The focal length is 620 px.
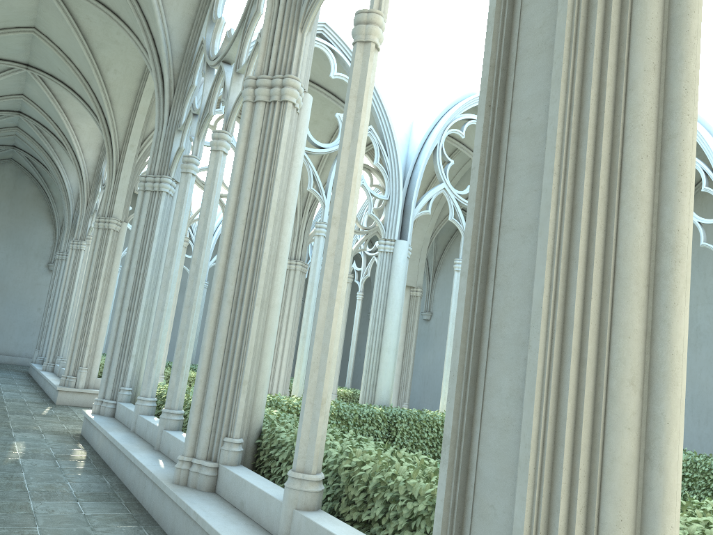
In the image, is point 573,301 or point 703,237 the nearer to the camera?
point 573,301

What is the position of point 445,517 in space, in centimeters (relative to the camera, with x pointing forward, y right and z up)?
(237, 34, -96)

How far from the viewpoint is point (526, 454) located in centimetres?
208

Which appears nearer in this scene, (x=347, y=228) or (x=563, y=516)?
(x=563, y=516)

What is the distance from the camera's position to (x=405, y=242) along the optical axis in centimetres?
1191

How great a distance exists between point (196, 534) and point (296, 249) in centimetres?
1189

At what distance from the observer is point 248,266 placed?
5.45 meters

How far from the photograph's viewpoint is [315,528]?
3626mm

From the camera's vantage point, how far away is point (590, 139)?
7.30 feet

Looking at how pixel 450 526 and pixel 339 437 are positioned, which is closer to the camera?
pixel 450 526

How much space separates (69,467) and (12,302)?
19558 mm

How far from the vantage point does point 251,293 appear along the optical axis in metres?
5.39

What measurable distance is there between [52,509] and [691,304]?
1466cm

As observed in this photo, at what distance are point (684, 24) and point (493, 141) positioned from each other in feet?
2.61

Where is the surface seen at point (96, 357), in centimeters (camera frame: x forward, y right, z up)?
(1337, -563, -195)

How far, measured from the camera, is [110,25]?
12364mm

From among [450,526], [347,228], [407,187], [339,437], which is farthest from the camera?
[407,187]

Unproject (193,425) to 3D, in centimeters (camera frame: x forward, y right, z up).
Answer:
(529, -140, -135)

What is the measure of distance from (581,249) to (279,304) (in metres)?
3.89

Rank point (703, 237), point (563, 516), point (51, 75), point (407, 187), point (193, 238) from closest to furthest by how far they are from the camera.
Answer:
1. point (563, 516)
2. point (703, 237)
3. point (407, 187)
4. point (51, 75)
5. point (193, 238)

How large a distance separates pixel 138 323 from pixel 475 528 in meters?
7.87

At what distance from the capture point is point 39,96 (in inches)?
658

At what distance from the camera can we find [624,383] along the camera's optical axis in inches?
80.7
